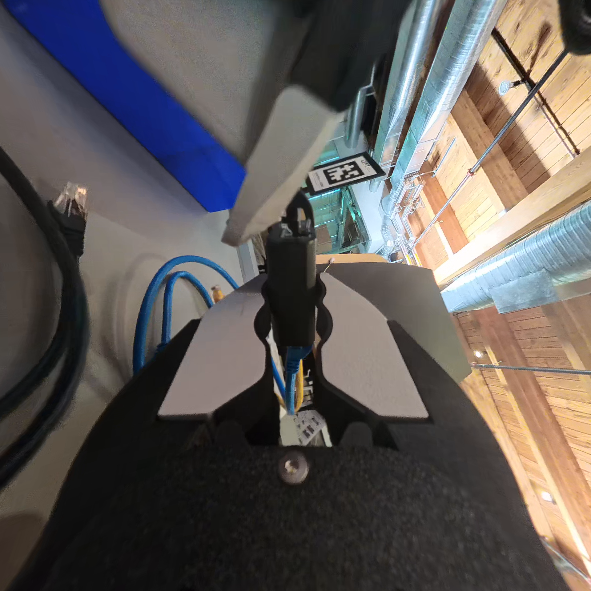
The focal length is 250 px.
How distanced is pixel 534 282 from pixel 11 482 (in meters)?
2.86

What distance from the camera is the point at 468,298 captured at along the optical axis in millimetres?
2988

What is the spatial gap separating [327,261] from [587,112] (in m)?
3.27

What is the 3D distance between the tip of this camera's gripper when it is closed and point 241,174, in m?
0.23

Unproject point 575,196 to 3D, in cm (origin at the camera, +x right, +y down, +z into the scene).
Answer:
(219.5, -77.3, 194.2)

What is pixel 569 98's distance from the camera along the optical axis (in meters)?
2.21

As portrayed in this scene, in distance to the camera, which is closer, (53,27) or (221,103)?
(221,103)

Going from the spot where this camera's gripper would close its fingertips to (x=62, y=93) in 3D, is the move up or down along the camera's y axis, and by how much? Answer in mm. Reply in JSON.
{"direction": "up", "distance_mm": 124}

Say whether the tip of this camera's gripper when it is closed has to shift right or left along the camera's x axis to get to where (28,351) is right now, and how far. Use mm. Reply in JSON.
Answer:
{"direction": "left", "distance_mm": 113}

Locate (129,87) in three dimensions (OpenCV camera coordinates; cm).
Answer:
(-12.7, -15.9, 18.9)

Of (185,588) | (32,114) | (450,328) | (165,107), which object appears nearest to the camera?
(185,588)

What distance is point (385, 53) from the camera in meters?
4.10

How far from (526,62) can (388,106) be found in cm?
177.4

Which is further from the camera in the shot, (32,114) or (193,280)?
(193,280)

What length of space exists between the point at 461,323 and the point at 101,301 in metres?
5.84

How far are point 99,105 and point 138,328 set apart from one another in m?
0.19

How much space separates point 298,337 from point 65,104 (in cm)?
21.8

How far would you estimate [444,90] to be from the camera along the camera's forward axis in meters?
2.82

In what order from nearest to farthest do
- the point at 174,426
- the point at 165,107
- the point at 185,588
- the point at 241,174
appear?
the point at 185,588, the point at 174,426, the point at 165,107, the point at 241,174

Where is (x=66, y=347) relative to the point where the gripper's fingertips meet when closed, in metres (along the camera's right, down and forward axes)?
(-0.106, 0.034, -0.028)

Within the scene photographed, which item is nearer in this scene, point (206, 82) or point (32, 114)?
point (206, 82)

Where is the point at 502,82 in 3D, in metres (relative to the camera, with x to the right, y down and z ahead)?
(2.088, -2.141, 2.497)

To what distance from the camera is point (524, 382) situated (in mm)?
3502

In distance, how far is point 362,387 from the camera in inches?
2.72

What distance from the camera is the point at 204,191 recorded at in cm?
33.9

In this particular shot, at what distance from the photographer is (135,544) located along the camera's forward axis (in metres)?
0.04

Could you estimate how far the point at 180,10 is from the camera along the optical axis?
55 mm
